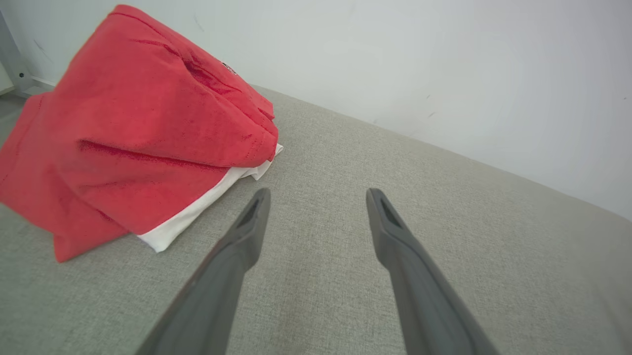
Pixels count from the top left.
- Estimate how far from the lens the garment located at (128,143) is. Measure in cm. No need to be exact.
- approx. 13 cm
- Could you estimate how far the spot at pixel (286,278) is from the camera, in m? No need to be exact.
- approx. 0.18 m
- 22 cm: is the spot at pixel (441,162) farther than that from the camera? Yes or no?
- yes
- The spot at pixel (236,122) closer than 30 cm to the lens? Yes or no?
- yes
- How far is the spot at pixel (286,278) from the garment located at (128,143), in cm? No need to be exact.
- approx. 14 cm
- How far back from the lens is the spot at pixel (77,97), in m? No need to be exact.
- approx. 0.13 m
